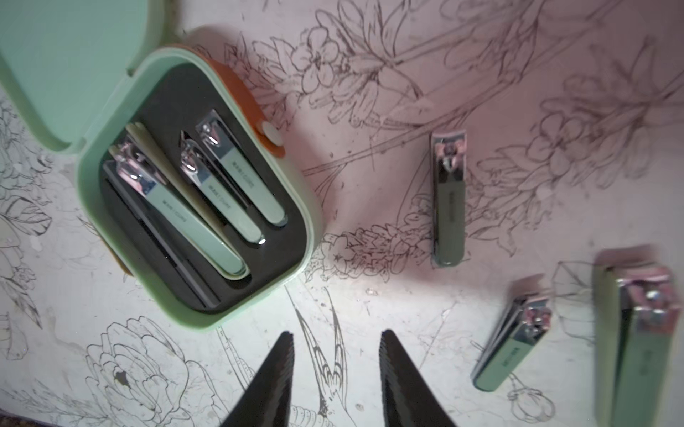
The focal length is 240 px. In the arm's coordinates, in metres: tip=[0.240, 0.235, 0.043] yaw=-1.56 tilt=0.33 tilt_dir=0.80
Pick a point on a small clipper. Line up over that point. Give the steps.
Small clipper: at (523, 326)
Going straight down, the gripper lands at: (353, 294)
Offset right in the picture ≈ 0.075 m
Offset up in the picture ≈ 0.001 m
Picture right, in the arm's axes = (cos(yaw), sin(yaw)) = (cos(-1.56), sin(-1.56)) = (0.011, -1.000)
Picture up, in the arm's axes = (-sin(yaw), cos(yaw)) = (1.000, 0.011)
Move = offset right × picture right + offset up × picture up = 0.075 × (0.011, -1.000) + 0.001 × (1.000, 0.011) = (0.002, -0.075) m
Target = tip + move = (0.240, 0.235) + (0.002, -0.075) = (0.242, 0.160) m
Distance to move = √(0.002² + (-0.075)²) = 0.075 m
Lined up already (within 0.02 m)? 0.075 ≥ 0.02, so no
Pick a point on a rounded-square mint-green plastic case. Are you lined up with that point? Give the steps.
Rounded-square mint-green plastic case: at (84, 61)
Going straight down, the gripper lands at: (353, 294)
Offset right in the picture ≈ -0.145 m
Offset up in the picture ≈ 0.112 m
Picture right, in the arm's axes = (cos(yaw), sin(yaw)) = (cos(-1.56), sin(-1.56)) = (0.011, -1.000)
Picture up, in the arm's axes = (-sin(yaw), cos(yaw)) = (1.000, 0.011)
Move = offset right × picture right + offset up × picture up = -0.145 × (0.011, -1.000) + 0.112 × (1.000, 0.011) = (0.110, 0.146) m
Target = tip + move = (0.240, 0.235) + (0.110, 0.146) = (0.350, 0.381) m
Distance to move = √(0.110² + 0.146²) = 0.183 m
Lined up (within 0.02 m)? 0.183 ≥ 0.02, so no
